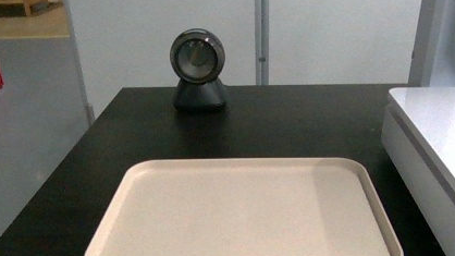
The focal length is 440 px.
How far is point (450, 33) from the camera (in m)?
0.613
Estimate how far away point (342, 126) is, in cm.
68.2
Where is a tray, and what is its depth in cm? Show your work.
Position in the image: (277, 218)
Endpoints: (101, 220), (386, 218)
Apparent span = sqrt((386 - 101)^2 + (220 - 218)^2) = 285 px
Real span: about 29.9 cm
Distance from the camera = focal length * real span / apparent span = 440 * 29.9 / 285 = 46.2 cm
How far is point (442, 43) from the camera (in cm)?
62.3
